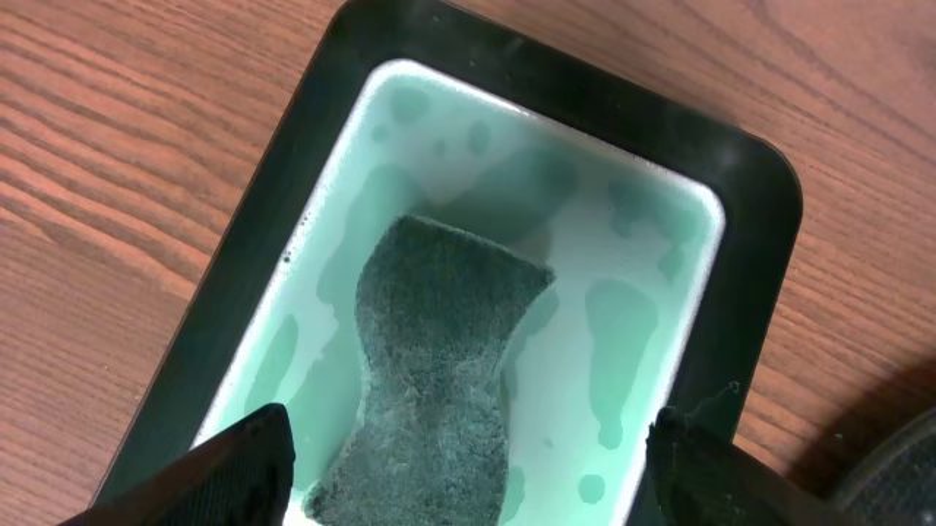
remaining gripper advance to the dark sponge at (x=449, y=290): 7.6 centimetres
the dark sponge at (x=449, y=290) lateral offset from jaws: 0.7 centimetres left
